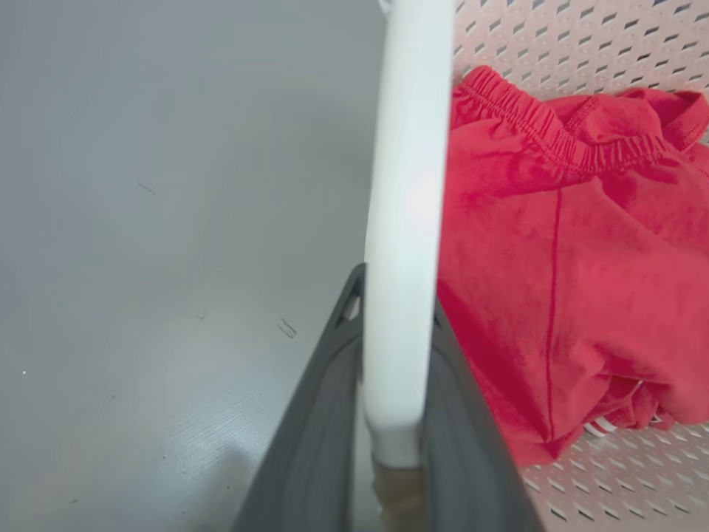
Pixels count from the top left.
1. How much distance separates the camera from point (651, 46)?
14.3 centimetres.
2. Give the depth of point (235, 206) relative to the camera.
19.4 centimetres.
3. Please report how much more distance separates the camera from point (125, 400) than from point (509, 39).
4.7 centimetres.
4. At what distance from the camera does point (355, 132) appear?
20.0 centimetres.
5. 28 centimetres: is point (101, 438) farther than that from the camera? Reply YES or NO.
NO.
